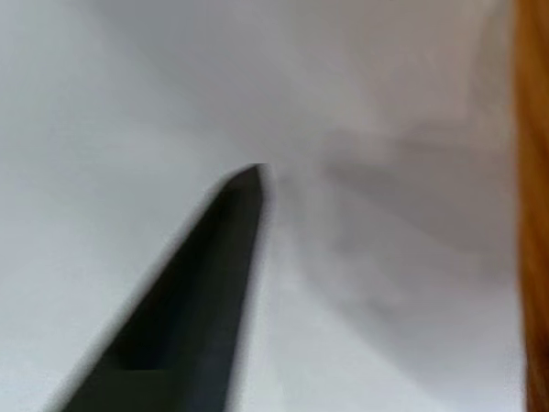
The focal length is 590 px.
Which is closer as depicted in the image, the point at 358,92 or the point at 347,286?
the point at 358,92

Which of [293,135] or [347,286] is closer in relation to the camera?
[293,135]

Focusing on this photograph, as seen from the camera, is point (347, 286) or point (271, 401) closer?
point (347, 286)

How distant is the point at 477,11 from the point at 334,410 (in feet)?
0.437

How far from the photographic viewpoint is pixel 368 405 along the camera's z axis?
0.642 feet

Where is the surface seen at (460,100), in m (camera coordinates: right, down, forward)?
(0.046, -0.026, 0.142)

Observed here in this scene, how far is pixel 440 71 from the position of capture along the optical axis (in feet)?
0.453

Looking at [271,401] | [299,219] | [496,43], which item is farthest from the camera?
[271,401]

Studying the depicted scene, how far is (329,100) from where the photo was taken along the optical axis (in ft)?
0.465

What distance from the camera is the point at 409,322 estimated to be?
17.8 cm

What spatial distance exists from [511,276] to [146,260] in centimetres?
10.5

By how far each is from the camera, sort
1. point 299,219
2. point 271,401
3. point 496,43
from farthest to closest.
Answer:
point 271,401, point 299,219, point 496,43

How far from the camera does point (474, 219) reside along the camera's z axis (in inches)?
6.29

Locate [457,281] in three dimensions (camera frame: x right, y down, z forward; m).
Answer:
(0.055, 0.023, 0.171)

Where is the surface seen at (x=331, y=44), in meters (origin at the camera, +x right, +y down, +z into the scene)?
(0.013, -0.037, 0.135)

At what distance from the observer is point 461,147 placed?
0.148m

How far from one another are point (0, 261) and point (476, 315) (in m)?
0.131

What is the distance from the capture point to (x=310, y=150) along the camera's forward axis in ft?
0.486

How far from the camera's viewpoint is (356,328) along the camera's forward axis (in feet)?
0.586

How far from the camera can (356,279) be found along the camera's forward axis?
169 mm

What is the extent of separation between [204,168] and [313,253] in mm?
38

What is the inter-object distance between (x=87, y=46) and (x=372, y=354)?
0.117m
